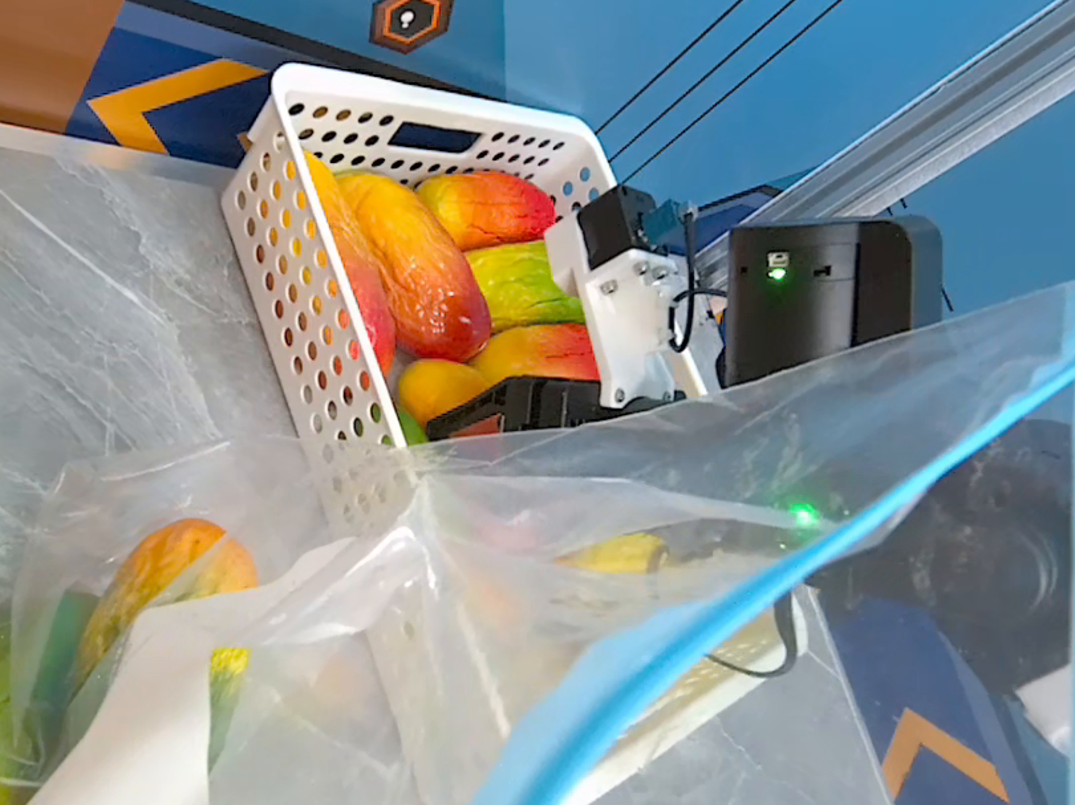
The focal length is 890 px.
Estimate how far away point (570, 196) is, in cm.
60.5
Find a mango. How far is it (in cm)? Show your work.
Position in the image: (437, 303)
Opposite edges: (384, 177), (457, 361)
Size in pixels = √((457 − 384)² + (361 − 177)²) = 198 px
True size ≈ 10.5 cm
Depth = focal length × true size ÷ size in pixels = 890 × 10.5 ÷ 198 = 47.2 cm
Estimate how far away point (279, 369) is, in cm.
45.9
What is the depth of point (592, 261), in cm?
41.2
